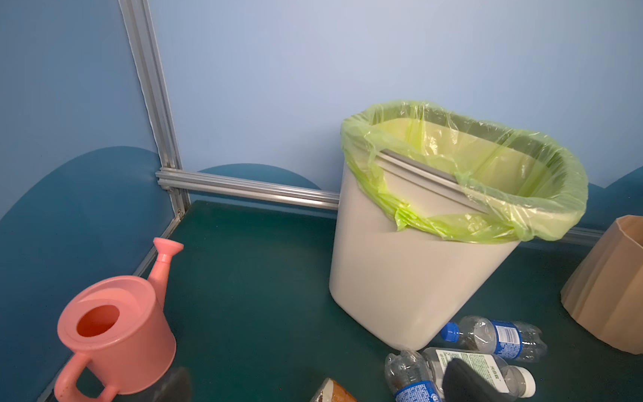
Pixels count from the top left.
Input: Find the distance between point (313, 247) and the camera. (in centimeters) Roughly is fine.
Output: Depth: 57cm.
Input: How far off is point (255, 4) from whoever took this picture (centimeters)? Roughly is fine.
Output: Maybe 45cm.
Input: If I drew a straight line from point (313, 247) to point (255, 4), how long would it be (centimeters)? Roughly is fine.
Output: Estimated: 43cm.
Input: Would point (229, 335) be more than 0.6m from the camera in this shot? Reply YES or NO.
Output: NO
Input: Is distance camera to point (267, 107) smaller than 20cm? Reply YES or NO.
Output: NO
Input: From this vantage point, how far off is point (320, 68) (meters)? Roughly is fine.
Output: The depth is 0.50m.
